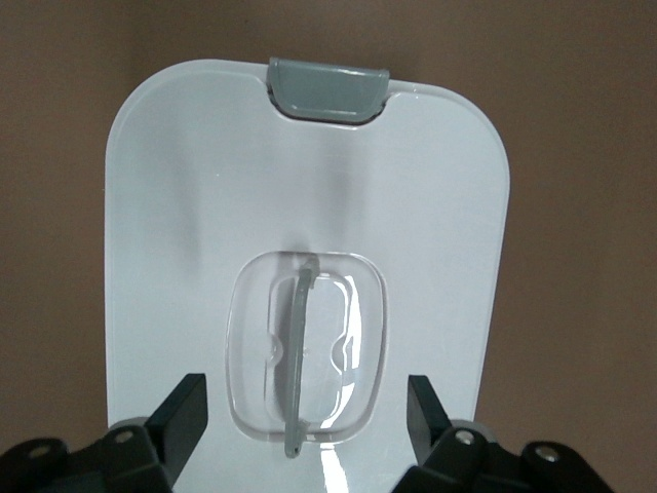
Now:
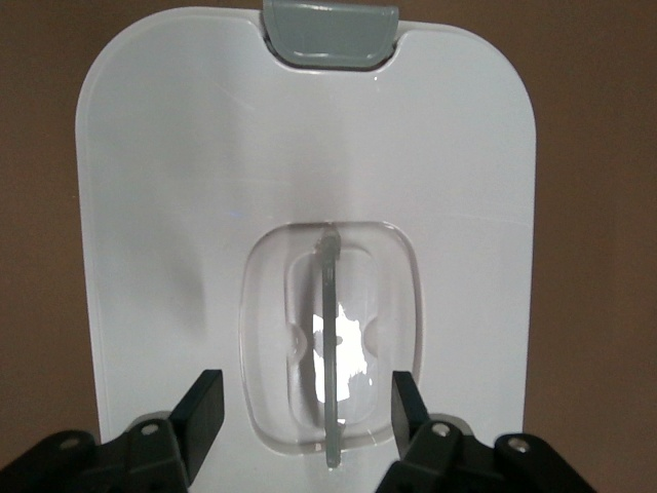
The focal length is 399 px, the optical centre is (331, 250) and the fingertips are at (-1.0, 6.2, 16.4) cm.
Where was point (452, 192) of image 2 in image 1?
[425, 234]
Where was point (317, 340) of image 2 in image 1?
[292, 350]
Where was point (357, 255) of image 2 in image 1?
[334, 282]
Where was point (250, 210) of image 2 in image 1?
[245, 235]
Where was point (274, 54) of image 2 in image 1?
[275, 106]
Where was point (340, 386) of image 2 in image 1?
[308, 389]
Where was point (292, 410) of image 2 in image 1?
[265, 404]
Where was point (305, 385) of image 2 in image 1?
[278, 385]
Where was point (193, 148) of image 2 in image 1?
[202, 179]
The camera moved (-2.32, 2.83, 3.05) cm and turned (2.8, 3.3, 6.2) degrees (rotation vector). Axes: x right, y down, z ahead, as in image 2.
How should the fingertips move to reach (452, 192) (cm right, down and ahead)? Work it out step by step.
In image 1: (425, 234)
Lens distortion: small
Without the rotation = (425, 234) rotated by (-2.8, -3.3, -6.2) degrees = (400, 245)
Disparity in y = 245 - 192 = 53 px
Pixels from centre = 245 - 250 = -5 px
Depth = (focal length × move down - pixels from centre × move ahead) / disparity = (399 × 2.83 - (-5) × 3.05) / 53 = (1129.17 - (-15.25)) / 53 = 1144.42 / 53 = 21.6 cm
Right of the camera = (x - centre x) × depth / focal length = (452 - 331) × 21.6 / 399 = 6.6 cm
Down from the camera = (y - centre y) × depth / focal length = (192 - 250) × 21.6 / 399 = -3.1 cm
Offset = (right, down, depth) - fingertips = (6.6, -3.1, 21.6) - (-1.0, 6.2, 16.4) = (7.6, -9.3, 5.2) cm
Between the fingers? no
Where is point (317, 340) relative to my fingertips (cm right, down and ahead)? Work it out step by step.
In image 1: (292, 350)
Lens distortion: small
Without the rotation = (292, 350) rotated by (-2.8, -3.3, -6.2) degrees = (280, 377)
Disparity in x = 280 - 317 = -37 px
Pixels from centre = 280 - 331 = -51 px
Depth = (focal length × move right - pixels from centre × move ahead) / disparity = (399 × (-2.32) - (-51) × 3.05) / (-37) = (-925.68 - (-155.55)) / (-37) = -770.13 / (-37) = 20.8 cm
Right of the camera = (x - centre x) × depth / focal length = (317 - 331) × 20.8 / 399 = -0.7 cm
Down from the camera = (y - centre y) × depth / focal length = (340 - 250) × 20.8 / 399 = 4.7 cm
Offset = (right, down, depth) - fingertips = (-0.7, 4.7, 20.8) - (-1.0, 6.2, 16.4) = (0.3, -1.5, 4.4) cm
Between the fingers? no
